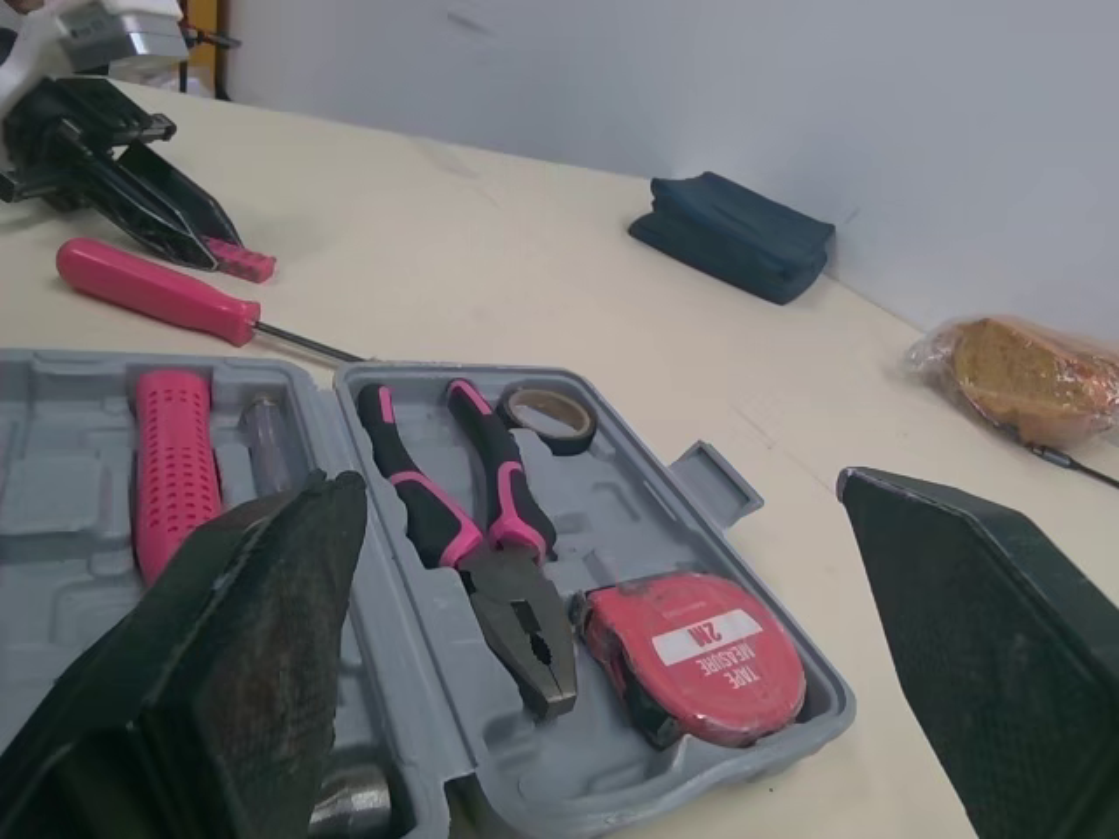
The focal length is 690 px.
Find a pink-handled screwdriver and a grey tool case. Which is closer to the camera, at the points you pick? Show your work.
Pink-handled screwdriver: at (95, 270), depth ≈ 29.7 cm
Grey tool case: at (429, 707), depth ≈ 16.2 cm
Comparison: 16.2 < 29.7
Closer: grey tool case
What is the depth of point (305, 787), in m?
0.071
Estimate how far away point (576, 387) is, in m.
0.317
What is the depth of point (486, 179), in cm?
72.8
